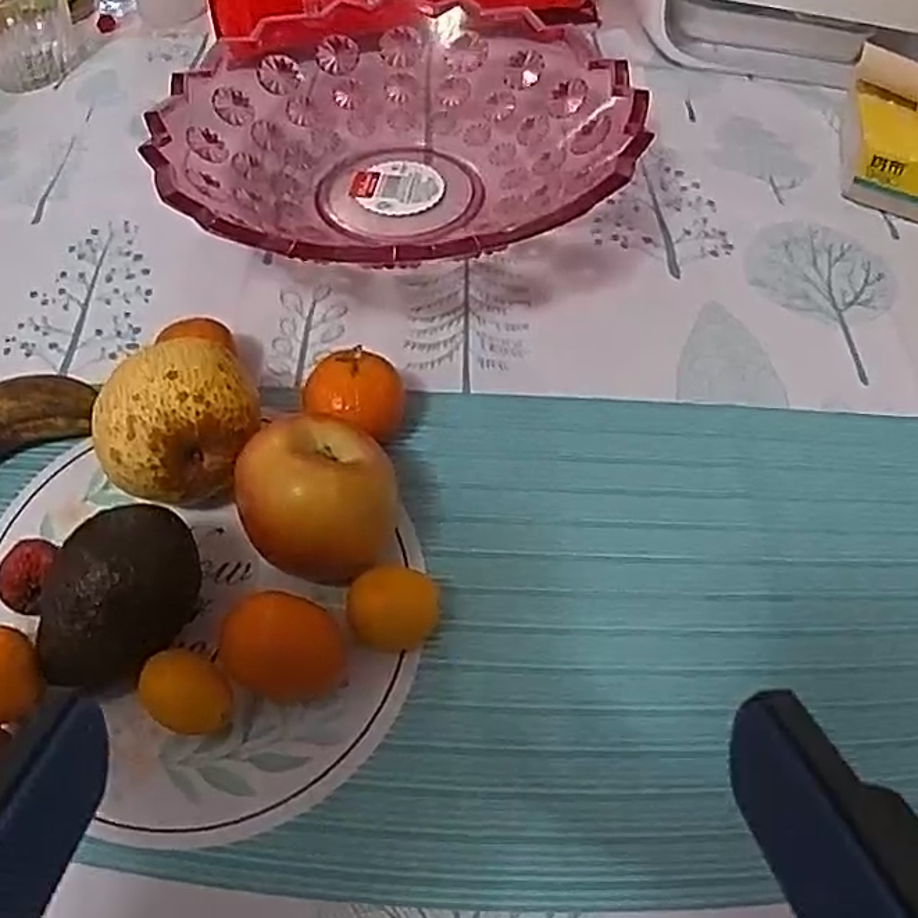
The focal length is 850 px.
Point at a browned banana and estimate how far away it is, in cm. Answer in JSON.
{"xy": [25, 410], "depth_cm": 37.2}
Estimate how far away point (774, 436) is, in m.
0.38
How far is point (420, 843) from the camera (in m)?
0.28
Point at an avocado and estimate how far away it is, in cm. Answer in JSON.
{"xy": [118, 597], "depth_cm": 29.5}
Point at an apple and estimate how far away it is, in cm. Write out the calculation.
Position in the image: (318, 490)
Edges: (316, 417), (316, 581)
Size in pixels = 581 - 417 = 164 px
Actual size ≈ 6.3 cm
Distance from the camera = focal length × actual size / size in pixels = 850 × 6.3 / 164 = 32.7 cm
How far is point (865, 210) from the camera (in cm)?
48.1
